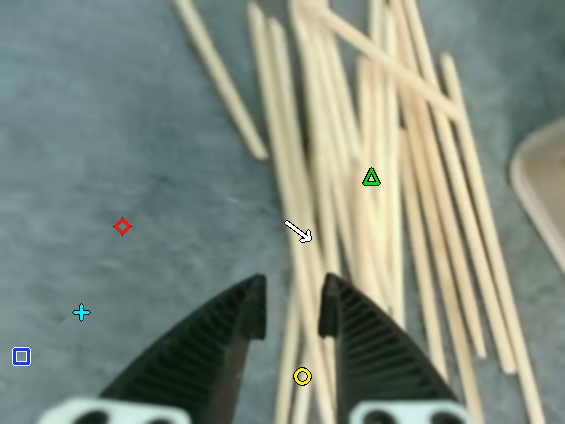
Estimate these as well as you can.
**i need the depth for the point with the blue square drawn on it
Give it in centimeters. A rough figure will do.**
~17 centimetres

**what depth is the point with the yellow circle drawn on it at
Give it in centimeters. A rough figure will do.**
~17 centimetres

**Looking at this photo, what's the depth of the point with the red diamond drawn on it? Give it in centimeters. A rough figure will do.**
~17 centimetres

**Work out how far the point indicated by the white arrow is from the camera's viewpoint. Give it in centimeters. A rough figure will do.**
~17 centimetres

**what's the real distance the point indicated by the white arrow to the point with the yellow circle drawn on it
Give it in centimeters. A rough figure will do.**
~6 centimetres

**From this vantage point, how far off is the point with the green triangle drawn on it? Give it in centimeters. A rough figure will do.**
~18 centimetres

